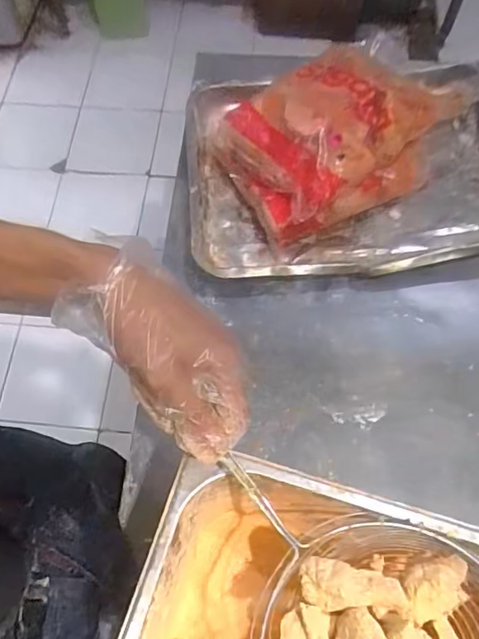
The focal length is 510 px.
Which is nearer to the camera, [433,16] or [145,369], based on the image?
[145,369]

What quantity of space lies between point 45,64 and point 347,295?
5.518 ft

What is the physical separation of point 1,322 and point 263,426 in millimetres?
1165

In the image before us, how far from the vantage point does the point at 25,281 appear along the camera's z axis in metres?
0.333

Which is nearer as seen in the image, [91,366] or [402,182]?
[402,182]

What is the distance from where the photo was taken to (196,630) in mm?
408

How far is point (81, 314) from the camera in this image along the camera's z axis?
0.317 meters

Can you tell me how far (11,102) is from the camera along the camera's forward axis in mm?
1816

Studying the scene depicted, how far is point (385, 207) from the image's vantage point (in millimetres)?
634

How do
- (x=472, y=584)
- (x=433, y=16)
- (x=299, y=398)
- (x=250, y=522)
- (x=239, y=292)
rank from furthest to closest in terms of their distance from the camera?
(x=433, y=16) > (x=239, y=292) > (x=299, y=398) > (x=250, y=522) > (x=472, y=584)

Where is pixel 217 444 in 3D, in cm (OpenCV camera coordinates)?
(-1.5, 8.4, 33.2)

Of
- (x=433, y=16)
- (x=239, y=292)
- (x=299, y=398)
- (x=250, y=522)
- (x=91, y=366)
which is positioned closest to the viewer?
(x=250, y=522)

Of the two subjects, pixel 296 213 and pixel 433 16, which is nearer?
pixel 296 213

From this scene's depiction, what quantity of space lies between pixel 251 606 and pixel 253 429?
0.167m

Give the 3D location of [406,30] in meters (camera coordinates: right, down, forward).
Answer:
(0.558, -0.962, 1.889)

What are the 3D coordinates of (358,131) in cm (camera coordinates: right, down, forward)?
(12.4, -19.5, 57.6)

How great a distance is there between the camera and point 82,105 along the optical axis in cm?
178.8

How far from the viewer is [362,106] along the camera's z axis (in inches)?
22.62

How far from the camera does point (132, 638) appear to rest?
30.9cm

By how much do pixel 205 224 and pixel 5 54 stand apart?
5.419 ft

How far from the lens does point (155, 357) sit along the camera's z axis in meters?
0.312

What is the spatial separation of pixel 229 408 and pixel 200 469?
0.207 feet

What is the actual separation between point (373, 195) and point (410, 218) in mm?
51
